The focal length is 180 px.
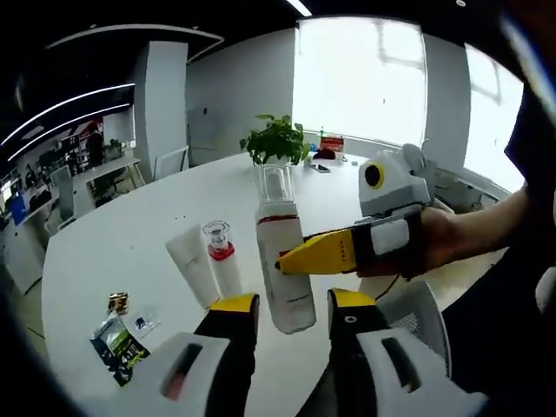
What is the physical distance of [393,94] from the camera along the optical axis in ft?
5.323

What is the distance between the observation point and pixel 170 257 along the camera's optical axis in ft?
1.370

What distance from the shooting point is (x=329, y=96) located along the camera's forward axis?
6.705 ft

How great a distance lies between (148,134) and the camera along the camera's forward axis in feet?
6.592

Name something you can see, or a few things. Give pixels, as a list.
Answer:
- white table [104, 252]

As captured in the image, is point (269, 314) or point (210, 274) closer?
point (210, 274)

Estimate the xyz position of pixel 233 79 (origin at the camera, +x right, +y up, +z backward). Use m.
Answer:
(-0.825, 2.166, -2.470)

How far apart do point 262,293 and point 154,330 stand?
9.77 inches

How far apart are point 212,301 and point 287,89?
8.765ft

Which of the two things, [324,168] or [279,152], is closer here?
[279,152]

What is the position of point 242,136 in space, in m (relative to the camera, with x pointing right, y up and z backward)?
(-0.650, 1.174, -2.833)

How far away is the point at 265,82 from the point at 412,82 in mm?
2072

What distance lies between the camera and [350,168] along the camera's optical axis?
1244mm

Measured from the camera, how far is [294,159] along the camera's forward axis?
1.067m

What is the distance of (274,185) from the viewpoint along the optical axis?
13.5cm

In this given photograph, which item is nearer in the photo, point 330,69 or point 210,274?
point 210,274

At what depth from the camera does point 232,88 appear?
254.6cm

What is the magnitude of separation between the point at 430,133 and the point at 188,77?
4440 millimetres
